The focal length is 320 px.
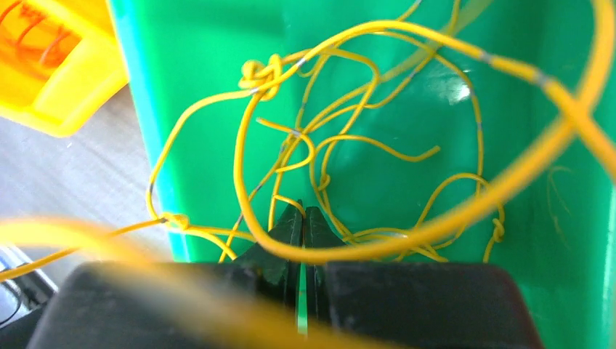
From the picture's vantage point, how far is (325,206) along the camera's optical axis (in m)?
0.167

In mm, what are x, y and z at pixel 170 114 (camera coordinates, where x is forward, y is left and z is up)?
(104, 46, 20)

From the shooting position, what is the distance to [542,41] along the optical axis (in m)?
0.108

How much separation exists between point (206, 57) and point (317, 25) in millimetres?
59

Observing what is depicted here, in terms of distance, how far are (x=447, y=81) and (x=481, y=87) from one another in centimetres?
1.3

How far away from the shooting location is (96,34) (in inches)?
5.90

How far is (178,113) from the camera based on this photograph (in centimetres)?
10.6

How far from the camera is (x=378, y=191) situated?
0.505ft

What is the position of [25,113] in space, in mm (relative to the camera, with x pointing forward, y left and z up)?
(205, 188, 41)

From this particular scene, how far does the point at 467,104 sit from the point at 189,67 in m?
0.107

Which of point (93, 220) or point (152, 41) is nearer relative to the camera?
point (152, 41)

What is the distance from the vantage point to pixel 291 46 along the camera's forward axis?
150 mm

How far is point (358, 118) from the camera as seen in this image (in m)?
0.148

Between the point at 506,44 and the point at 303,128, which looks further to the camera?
the point at 303,128

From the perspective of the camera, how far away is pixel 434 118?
134 mm

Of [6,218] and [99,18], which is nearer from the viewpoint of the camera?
[99,18]
